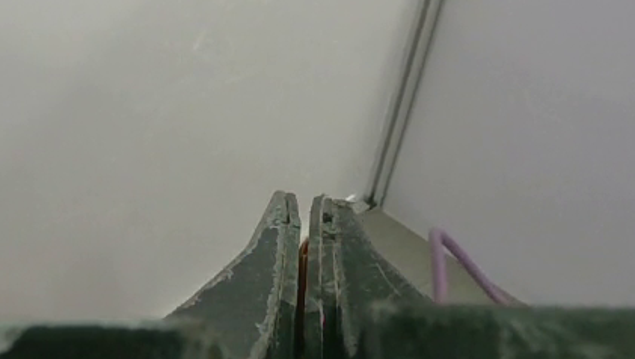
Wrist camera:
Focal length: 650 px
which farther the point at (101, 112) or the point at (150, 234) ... the point at (150, 234)
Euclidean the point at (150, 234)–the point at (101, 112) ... 18.9 centimeters
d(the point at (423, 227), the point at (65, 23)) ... 71.5 centimeters
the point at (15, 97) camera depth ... 50.8 centimeters
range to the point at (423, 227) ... 108.2 centimeters
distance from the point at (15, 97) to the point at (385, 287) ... 48.7 centimeters
